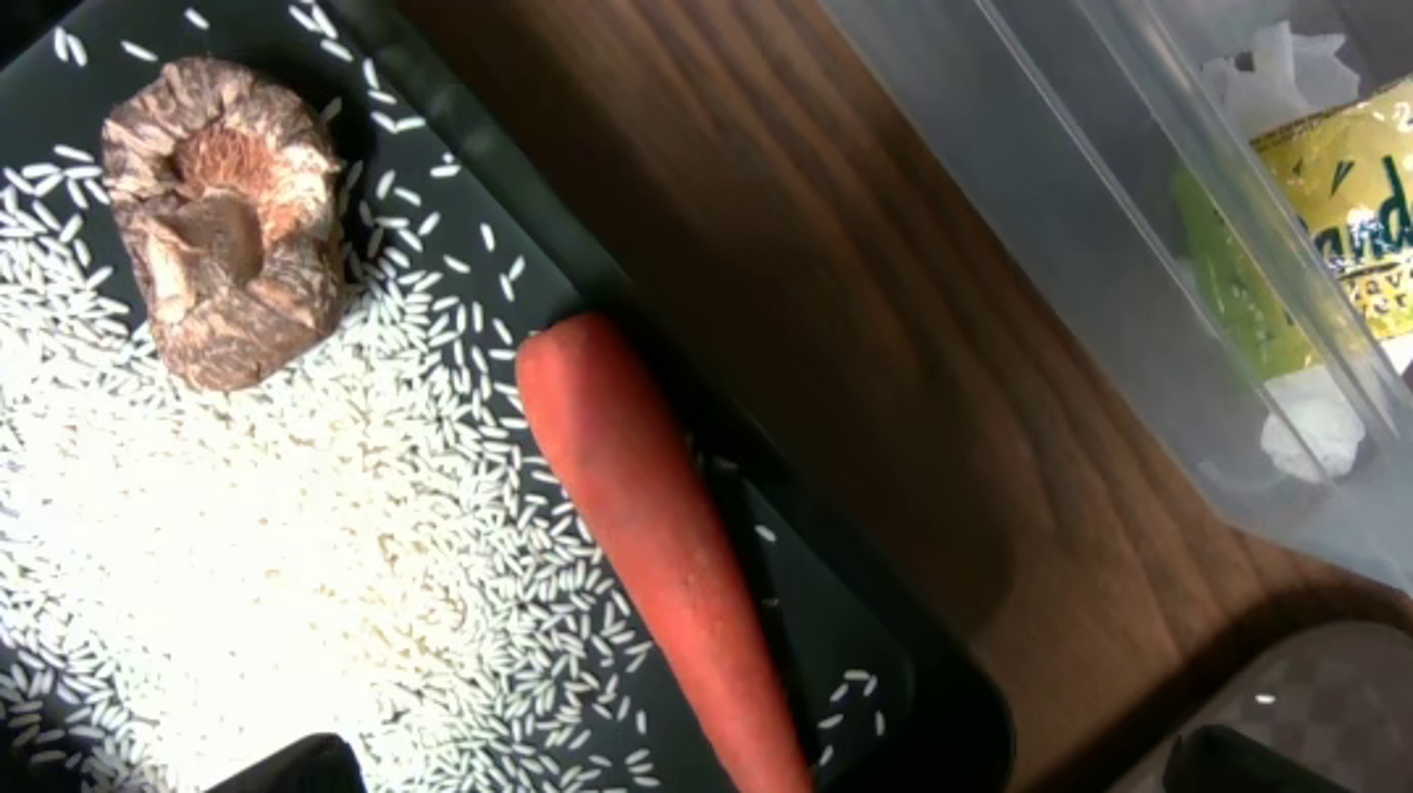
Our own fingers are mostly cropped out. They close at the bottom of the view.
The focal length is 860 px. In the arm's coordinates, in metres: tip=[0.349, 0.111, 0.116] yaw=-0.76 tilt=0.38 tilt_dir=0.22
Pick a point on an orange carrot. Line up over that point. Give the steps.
Orange carrot: pixel (600, 421)
Spot straight below the gripper: (669, 561)
Offset right in the picture ~ -0.015 m
Offset up in the picture ~ 0.031 m
Picture right, in the arm's axes = (cos(yaw), sin(yaw)) = (cos(-0.76), sin(-0.76)) = (0.725, -0.689)
Picture up, in the arm's axes = (-sin(yaw), cos(yaw)) = (0.689, 0.725)
Move = offset right * picture right + offset up * picture up = -0.015 * (0.725, -0.689) + 0.031 * (0.689, 0.725) = (0.010, 0.033) m
New position = tip + move = (0.349, 0.111) + (0.010, 0.033) = (0.359, 0.144) m
Distance to move = sqrt(0.010**2 + 0.033**2) = 0.034 m
Lined up before the move (within 0.02 m)? 0.034 >= 0.02, so no
